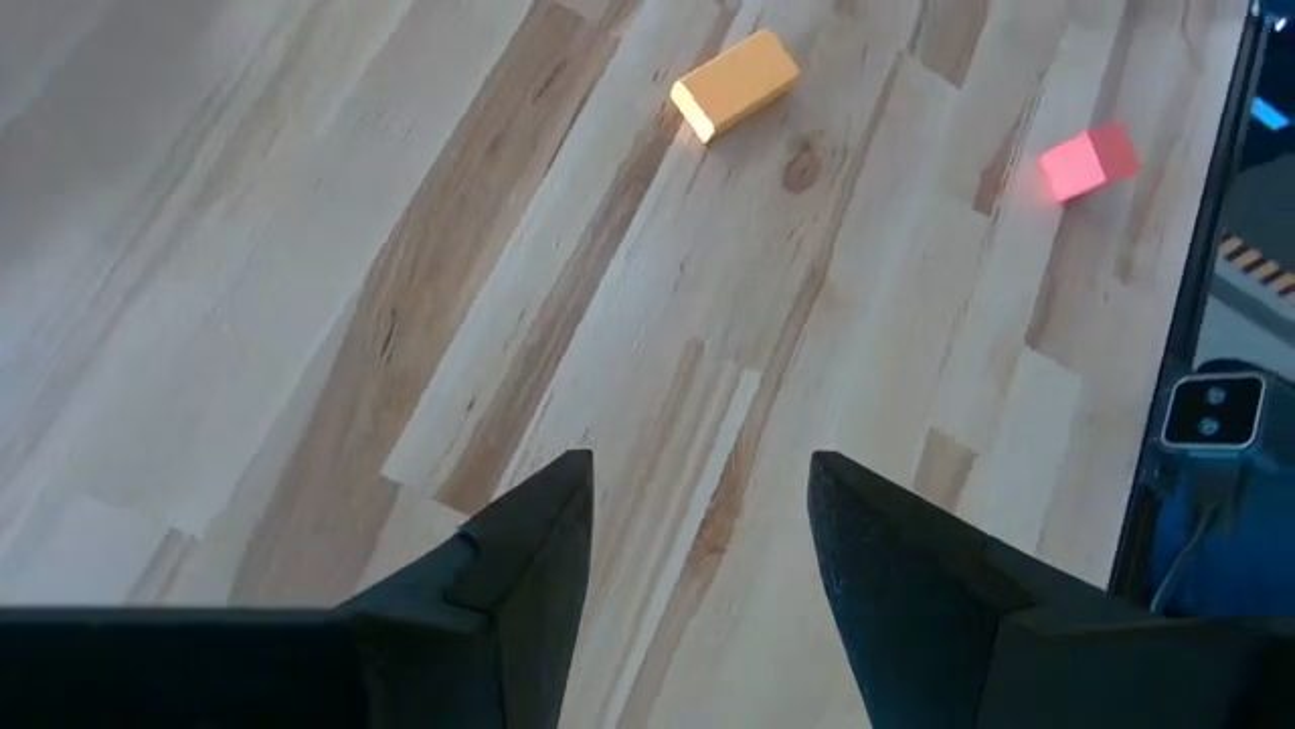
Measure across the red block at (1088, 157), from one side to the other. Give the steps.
Actual size ≈ 3.0 cm
Edges: (1080, 136), (1099, 187)
Size in pixels = √((1099 − 1080)² + (187 − 136)²) = 54 px
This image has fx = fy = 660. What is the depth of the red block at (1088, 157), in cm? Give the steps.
Depth = focal length × actual size ÷ size in pixels = 660 × 3.0 ÷ 54 = 36.7 cm
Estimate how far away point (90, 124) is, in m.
0.246
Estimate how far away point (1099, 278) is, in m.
0.375
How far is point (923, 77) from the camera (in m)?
0.361
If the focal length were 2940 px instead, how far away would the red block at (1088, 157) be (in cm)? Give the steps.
Depth = focal length × actual size ÷ size in pixels = 2940 × 3.0 ÷ 54 = 163.3 cm
